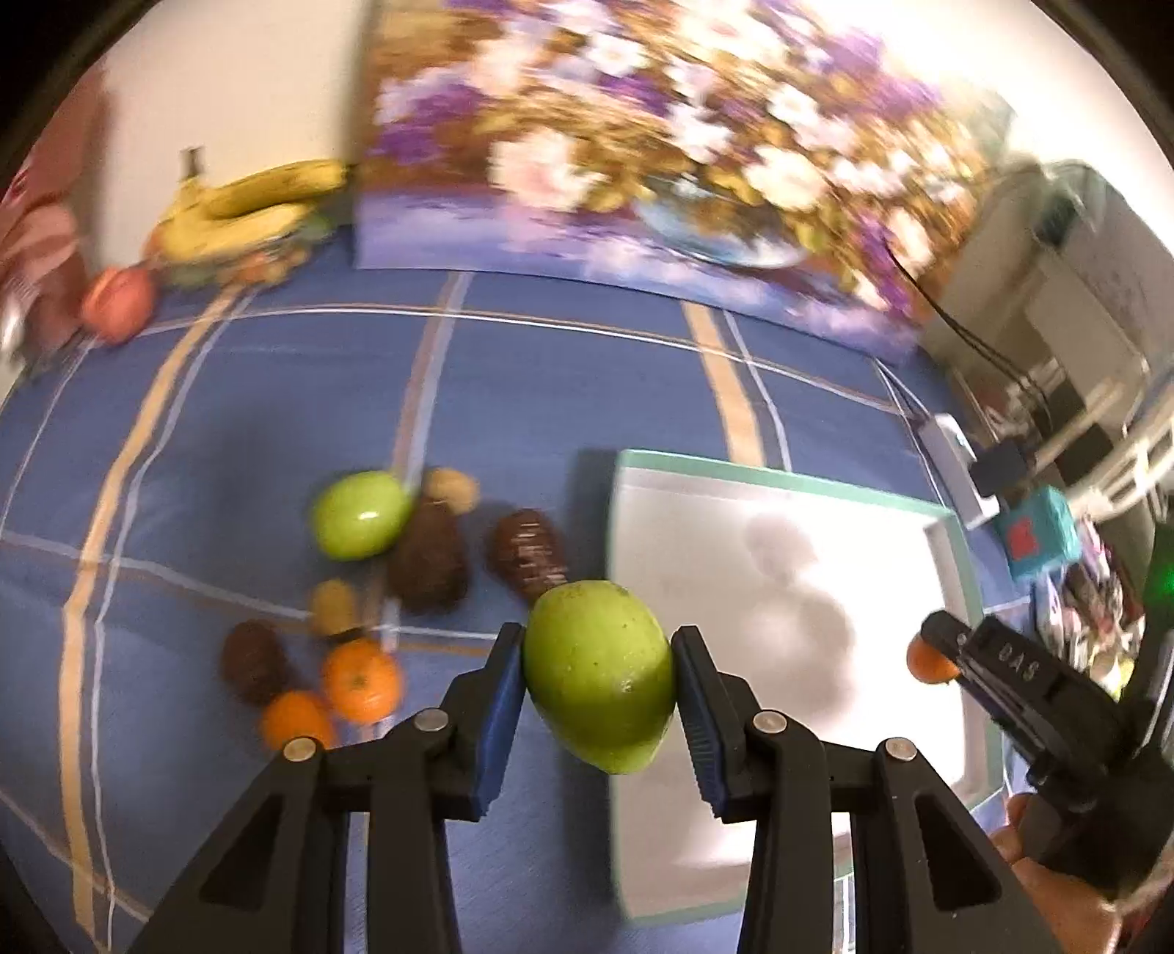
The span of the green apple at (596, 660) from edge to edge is 4 cm.
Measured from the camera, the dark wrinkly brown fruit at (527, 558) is 20 cm away.
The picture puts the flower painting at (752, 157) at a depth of 26 cm.
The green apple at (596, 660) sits 10 cm from the camera.
